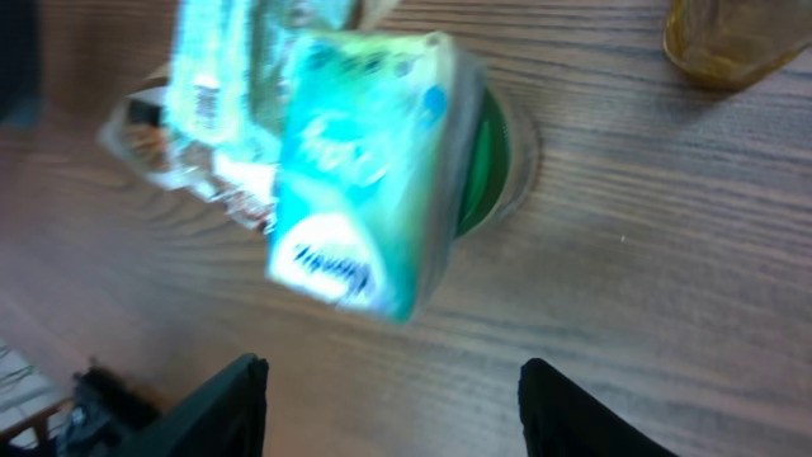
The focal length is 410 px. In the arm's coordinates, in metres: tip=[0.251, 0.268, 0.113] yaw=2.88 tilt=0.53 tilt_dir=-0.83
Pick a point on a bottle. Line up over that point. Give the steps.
Bottle: at (733, 38)
Where the gripper would land: (512, 263)
Offset right in the image: about 0.071 m
Offset up in the image: about 0.087 m
Image right, in the arm's axes = (cos(yaw), sin(yaw)) = (cos(2.88), sin(2.88)) = (-0.966, 0.259)
Image up, in the arm's axes = (-sin(yaw), cos(yaw)) = (-0.259, -0.966)
Move = offset right * image right + offset up * image up = 0.071 * (-0.966, 0.259) + 0.087 * (-0.259, -0.966) = (-0.091, -0.066) m
Goal = tip + move = (0.251, 0.268) + (-0.091, -0.066) = (0.160, 0.202) m
Distance to move = sqrt((-0.091)^2 + (-0.066)^2) = 0.112 m
Lined up already (within 0.02 m)? 0.112 >= 0.02, so no
